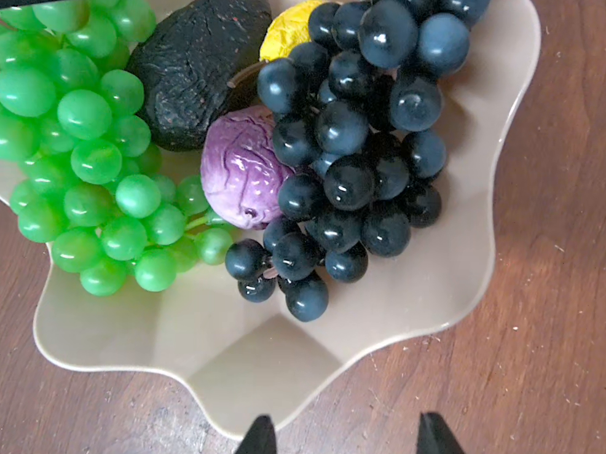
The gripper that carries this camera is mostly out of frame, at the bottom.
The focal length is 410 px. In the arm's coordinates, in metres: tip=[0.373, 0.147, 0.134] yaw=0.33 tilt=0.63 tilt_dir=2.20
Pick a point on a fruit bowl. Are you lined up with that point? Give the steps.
Fruit bowl: at (419, 302)
Going straight down, the gripper lands at: (392, 338)
Offset right in the picture: about 0.016 m
Offset up in the picture: about 0.023 m
Picture right, in the arm's axes = (cos(yaw), sin(yaw)) = (cos(0.33), sin(0.33)) = (0.946, 0.324)
Picture up, in the arm's axes = (-sin(yaw), cos(yaw)) = (-0.324, 0.946)
Move = offset right * picture right + offset up * picture up = 0.016 * (0.946, 0.324) + 0.023 * (-0.324, 0.946) = (0.008, 0.027) m
New position = tip + move = (0.373, 0.147) + (0.008, 0.027) = (0.381, 0.174) m
Distance to move = sqrt(0.008^2 + 0.027^2) = 0.028 m
Lined up (within 0.02 m)? 0.028 >= 0.02, so no
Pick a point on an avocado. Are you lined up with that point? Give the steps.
Avocado: at (196, 66)
Going straight down, the gripper lands at: (392, 338)
Offset right in the picture: about -0.084 m
Offset up in the picture: about 0.123 m
Picture right, in the arm's axes = (cos(yaw), sin(yaw)) = (cos(0.33), sin(0.33)) = (0.946, 0.324)
Picture up, in the arm's axes = (-sin(yaw), cos(yaw)) = (-0.324, 0.946)
Move = offset right * picture right + offset up * picture up = -0.084 * (0.946, 0.324) + 0.123 * (-0.324, 0.946) = (-0.119, 0.089) m
New position = tip + move = (0.373, 0.147) + (-0.119, 0.089) = (0.254, 0.236) m
Distance to move = sqrt((-0.119)^2 + 0.089^2) = 0.149 m
Lined up (within 0.02 m)? 0.149 >= 0.02, so no
